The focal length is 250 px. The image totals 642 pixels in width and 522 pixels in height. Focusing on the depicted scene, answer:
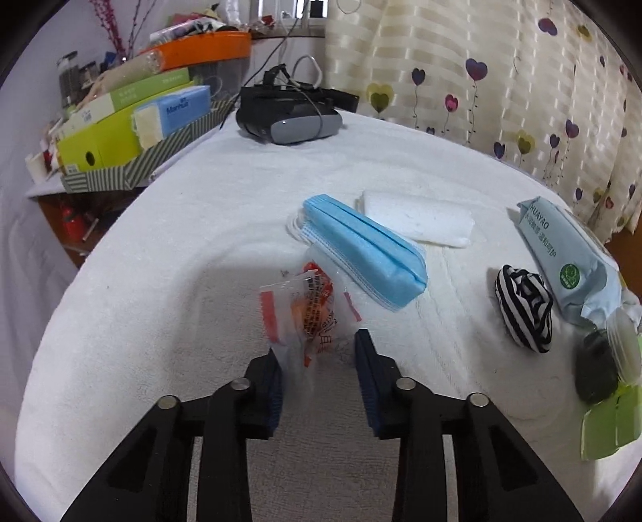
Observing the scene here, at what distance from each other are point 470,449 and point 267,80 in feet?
1.212

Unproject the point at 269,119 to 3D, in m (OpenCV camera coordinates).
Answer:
(-0.063, -0.187, 0.255)

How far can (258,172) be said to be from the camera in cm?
23.4

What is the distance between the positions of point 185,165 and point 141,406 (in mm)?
262

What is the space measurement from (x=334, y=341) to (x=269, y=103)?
0.926ft

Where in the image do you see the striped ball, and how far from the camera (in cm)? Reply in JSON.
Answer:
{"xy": [524, 311], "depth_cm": 12.4}

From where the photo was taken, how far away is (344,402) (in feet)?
0.352

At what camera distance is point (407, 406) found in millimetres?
68

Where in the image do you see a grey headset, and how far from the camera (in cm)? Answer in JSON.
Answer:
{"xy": [289, 117], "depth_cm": 25.7}

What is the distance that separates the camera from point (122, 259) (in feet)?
0.489

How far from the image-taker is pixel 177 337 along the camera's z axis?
0.390 ft

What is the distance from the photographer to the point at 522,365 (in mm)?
119

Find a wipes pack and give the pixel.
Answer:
(569,261)

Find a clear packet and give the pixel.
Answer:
(309,309)

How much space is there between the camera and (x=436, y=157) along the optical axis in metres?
0.313

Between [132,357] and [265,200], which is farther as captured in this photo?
[265,200]

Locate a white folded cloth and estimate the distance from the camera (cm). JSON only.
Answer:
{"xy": [417, 219], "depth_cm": 17.4}

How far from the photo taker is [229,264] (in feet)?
0.509

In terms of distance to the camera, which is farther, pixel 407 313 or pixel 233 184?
pixel 233 184

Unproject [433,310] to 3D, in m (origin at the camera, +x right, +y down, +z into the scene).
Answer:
(0.072, 0.024, 0.144)

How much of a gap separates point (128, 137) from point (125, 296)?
0.292 meters

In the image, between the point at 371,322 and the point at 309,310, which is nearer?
the point at 309,310
